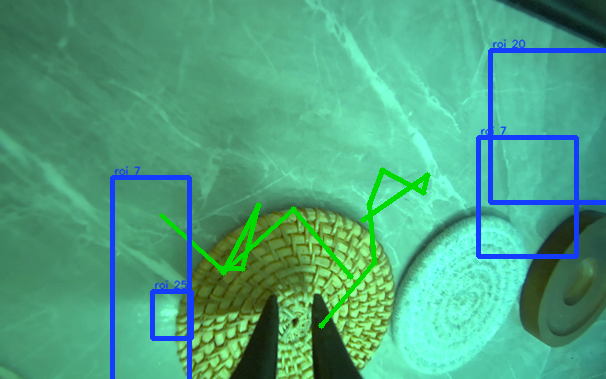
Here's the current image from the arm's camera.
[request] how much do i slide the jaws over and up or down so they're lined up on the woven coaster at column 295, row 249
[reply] right 0.1 cm, up 2.1 cm
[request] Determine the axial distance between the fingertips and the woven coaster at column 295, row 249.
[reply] approximately 1.2 cm
